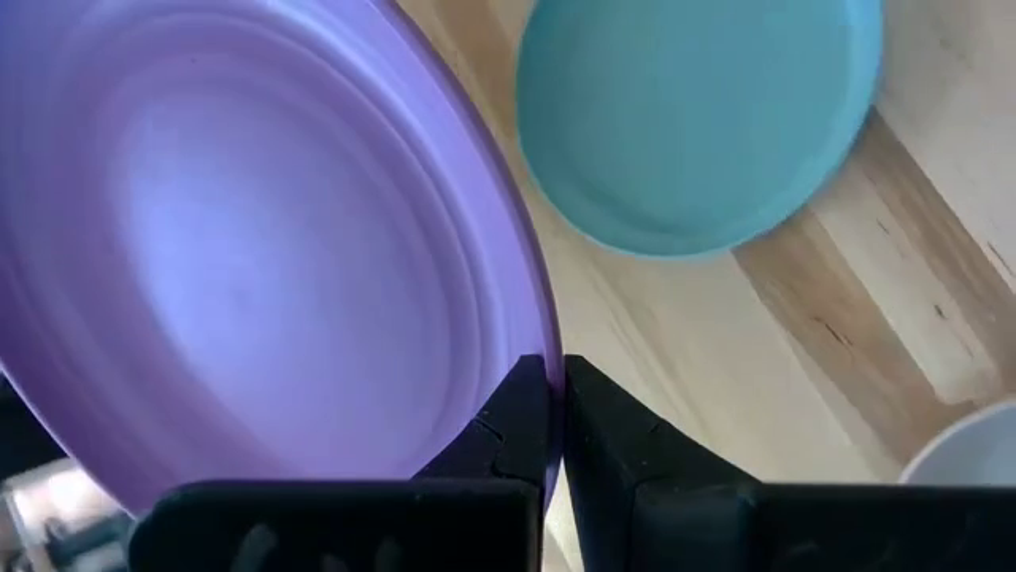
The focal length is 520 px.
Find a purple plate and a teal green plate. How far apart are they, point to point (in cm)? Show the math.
Purple plate: pixel (277, 304), depth ≈ 15.3 cm
Teal green plate: pixel (696, 97), depth ≈ 27.3 cm
Difference across the image ≈ 19.9 cm
Depth difference = 27.3 - 15.3 = 12.0 cm
Straight-line distance = √(difference across the image² + depth difference²) = √(19.9² + 12.0²) = 23.2 cm
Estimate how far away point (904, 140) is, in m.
0.23
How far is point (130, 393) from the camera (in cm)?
17.7
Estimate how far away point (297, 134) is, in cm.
12.7
